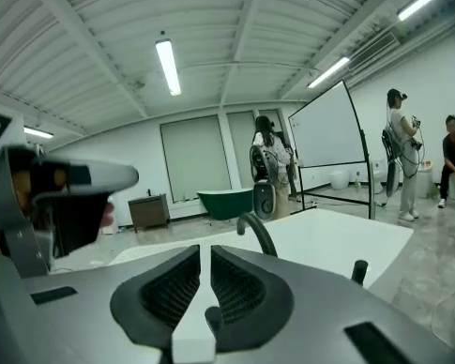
What depth would a depth sensor at the camera report for point column 139, row 123, in feet? Tell me briefly.
Answer: 14.3 ft from the camera.
distance camera point column 166, row 113
(Unit: feet) Tell me briefly.
Answer: Its depth is about 14.8 ft.
I want the one farther from the camera, point column 307, row 62 or point column 126, row 122. Tell me briefly.
Answer: Farther: point column 126, row 122
